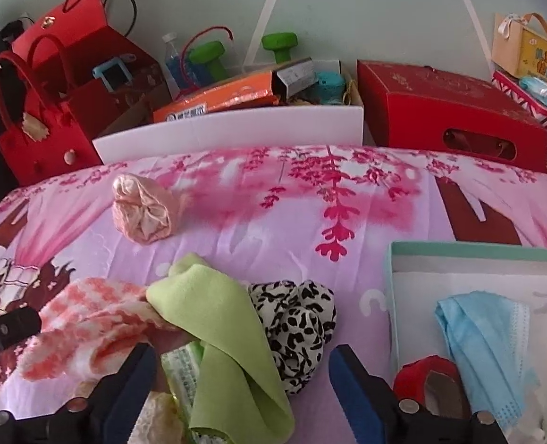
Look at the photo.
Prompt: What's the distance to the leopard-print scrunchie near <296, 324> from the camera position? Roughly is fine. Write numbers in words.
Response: one hundred forty-two millimetres

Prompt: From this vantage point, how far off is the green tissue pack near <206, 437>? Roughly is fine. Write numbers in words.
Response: ninety-two millimetres

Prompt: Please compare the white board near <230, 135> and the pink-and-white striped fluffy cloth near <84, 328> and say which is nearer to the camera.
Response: the pink-and-white striped fluffy cloth

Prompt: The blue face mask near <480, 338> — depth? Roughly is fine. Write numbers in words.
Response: one hundred eighteen millimetres

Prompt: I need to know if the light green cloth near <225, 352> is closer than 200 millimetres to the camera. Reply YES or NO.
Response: YES

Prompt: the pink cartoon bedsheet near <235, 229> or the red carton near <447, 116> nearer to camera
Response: the pink cartoon bedsheet

